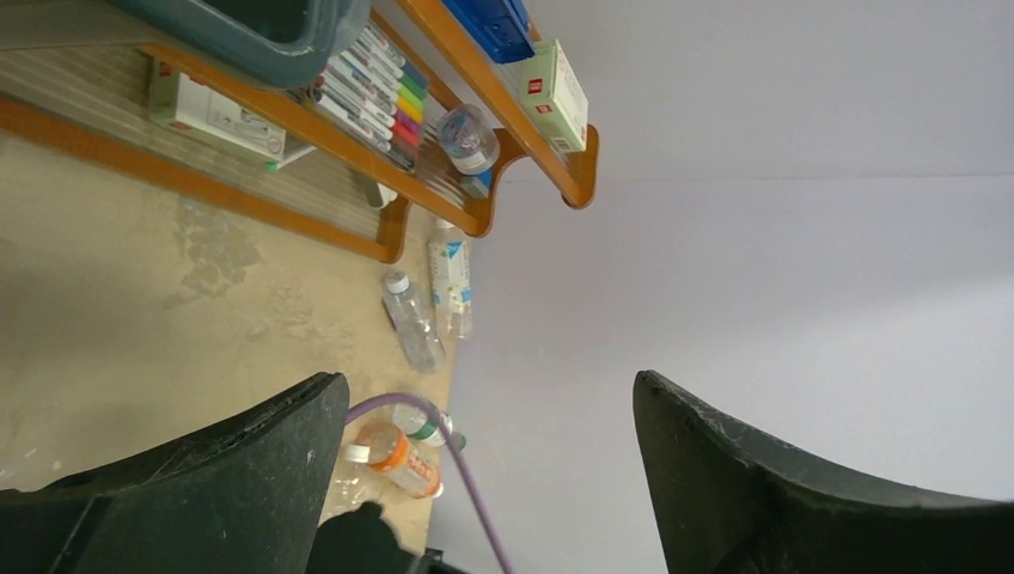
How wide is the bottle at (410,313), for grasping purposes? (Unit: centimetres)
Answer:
6.3 cm
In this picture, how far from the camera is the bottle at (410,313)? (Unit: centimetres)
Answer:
78.2 cm
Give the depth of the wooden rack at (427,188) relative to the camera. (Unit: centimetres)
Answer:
56.7 cm
